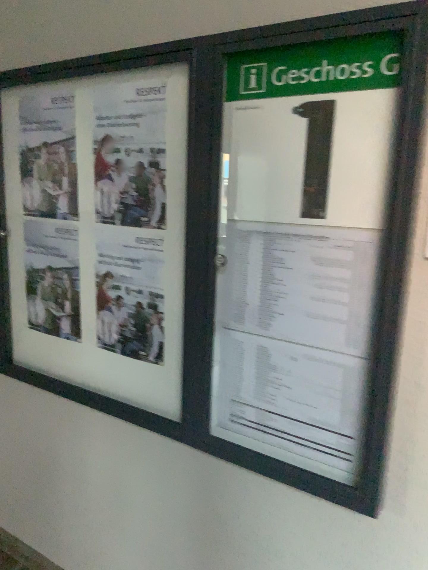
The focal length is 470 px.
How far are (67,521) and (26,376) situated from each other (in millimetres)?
608

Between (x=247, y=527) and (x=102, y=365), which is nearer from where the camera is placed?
(x=247, y=527)

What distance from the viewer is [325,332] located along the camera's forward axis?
118cm

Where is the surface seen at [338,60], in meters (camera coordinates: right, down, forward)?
(0.28, -0.49, 1.07)

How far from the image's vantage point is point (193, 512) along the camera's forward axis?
151 cm

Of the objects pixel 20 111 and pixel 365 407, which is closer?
pixel 365 407

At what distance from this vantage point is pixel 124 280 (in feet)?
5.01

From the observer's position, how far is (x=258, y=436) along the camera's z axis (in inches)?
52.3

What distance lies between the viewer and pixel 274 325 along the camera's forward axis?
1259 mm

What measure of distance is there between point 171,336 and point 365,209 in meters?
0.69

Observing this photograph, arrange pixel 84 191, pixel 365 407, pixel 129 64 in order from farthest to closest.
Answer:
pixel 84 191, pixel 129 64, pixel 365 407

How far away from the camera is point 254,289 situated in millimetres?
1277

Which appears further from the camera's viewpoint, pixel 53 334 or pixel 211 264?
pixel 53 334

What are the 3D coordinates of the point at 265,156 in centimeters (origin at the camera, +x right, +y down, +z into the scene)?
(13, -31, 121)

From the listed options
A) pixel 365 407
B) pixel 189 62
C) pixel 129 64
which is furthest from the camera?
pixel 129 64

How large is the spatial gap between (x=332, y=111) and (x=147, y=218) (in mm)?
624

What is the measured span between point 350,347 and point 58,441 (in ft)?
4.17

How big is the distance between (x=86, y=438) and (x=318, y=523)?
902mm

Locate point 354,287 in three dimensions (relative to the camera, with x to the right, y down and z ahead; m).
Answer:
(0.33, 0.02, 1.12)

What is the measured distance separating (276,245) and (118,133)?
63cm

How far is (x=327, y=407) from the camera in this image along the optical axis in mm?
1207

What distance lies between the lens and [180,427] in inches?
56.6

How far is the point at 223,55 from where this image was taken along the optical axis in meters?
1.21
